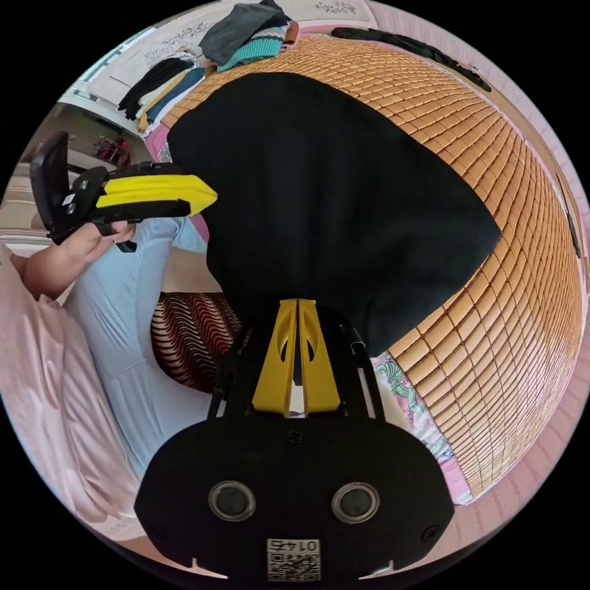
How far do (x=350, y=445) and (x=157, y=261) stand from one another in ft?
1.391

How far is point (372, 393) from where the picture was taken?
6.1 centimetres

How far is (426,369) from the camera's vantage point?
0.176 m

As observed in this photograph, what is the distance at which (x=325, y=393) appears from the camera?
0.203 ft

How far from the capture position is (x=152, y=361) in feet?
0.750

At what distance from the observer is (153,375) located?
0.208m

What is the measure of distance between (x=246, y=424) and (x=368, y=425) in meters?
0.040

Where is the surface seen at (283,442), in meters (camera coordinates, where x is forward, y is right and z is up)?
(0.042, -0.004, -0.043)

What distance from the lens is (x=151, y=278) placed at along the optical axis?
277mm

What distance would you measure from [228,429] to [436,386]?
257mm

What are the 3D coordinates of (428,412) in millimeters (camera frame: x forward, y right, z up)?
(177, 195, -163)

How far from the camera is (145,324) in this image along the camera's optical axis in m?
0.248

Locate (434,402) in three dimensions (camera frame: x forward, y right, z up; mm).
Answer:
(171, 195, -143)

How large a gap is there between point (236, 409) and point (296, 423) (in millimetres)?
24

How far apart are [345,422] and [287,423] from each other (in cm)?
1.9

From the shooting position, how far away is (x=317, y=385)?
0.214ft

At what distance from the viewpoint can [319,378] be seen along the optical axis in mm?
67
